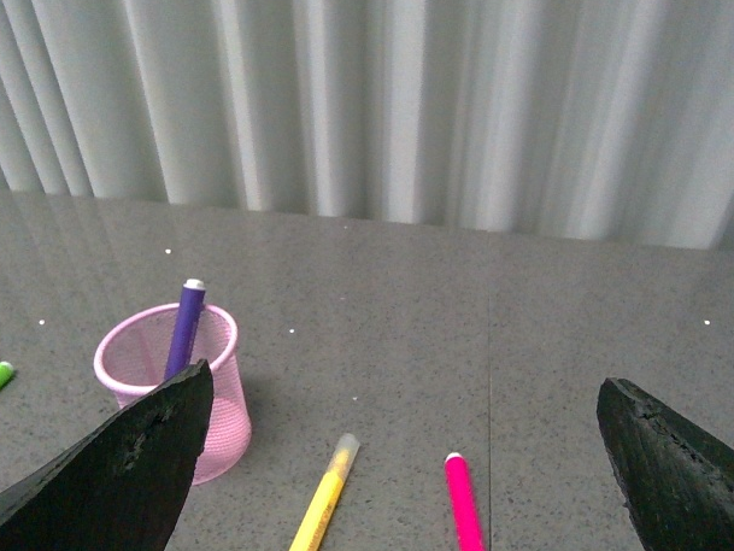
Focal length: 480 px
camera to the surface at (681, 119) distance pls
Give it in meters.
0.573 m
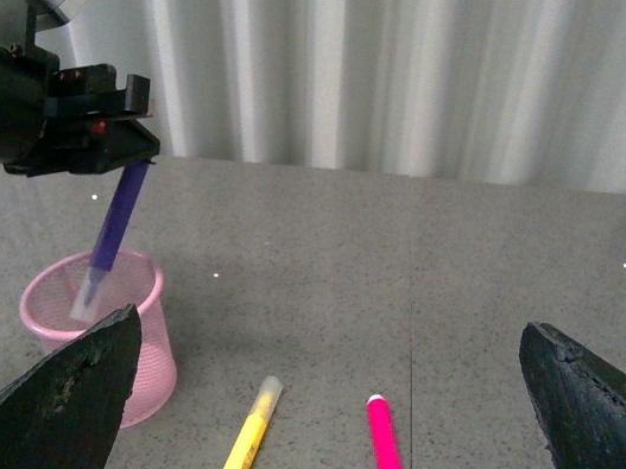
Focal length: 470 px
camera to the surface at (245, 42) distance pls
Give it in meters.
0.624 m
